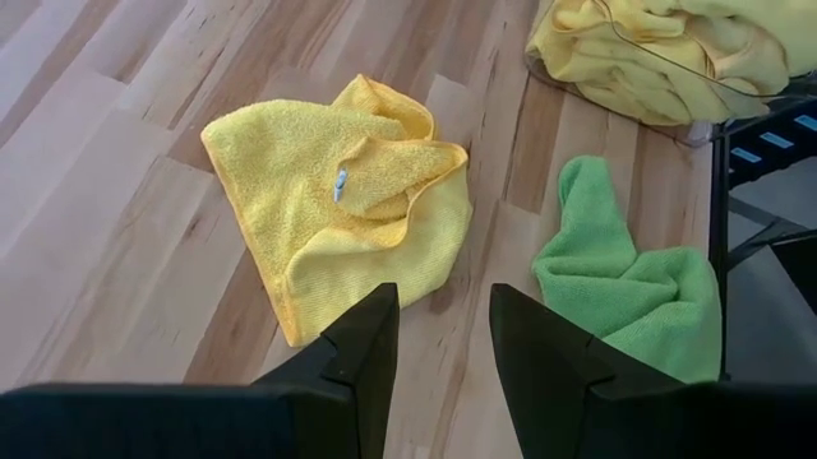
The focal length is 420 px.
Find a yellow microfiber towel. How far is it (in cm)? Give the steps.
Pixel: (333, 247)
Edges: (246, 239), (462, 149)
Span in the image = √((462 - 246)² + (239 - 149)²) = 234 px
True span ≈ 17.8 cm
Depth = focal length · true span / span in the image = 420 · 17.8 / 234 = 31.9 cm
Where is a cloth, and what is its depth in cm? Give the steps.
Pixel: (636, 297)
Edges: (562, 220), (718, 370)
Span in the image = √((718 - 562)² + (370 - 220)²) = 216 px
True span ≈ 17.9 cm
Depth = focal length · true span / span in the image = 420 · 17.9 / 216 = 34.8 cm
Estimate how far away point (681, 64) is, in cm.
36.3
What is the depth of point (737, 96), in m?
0.375
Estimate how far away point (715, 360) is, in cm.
34.0
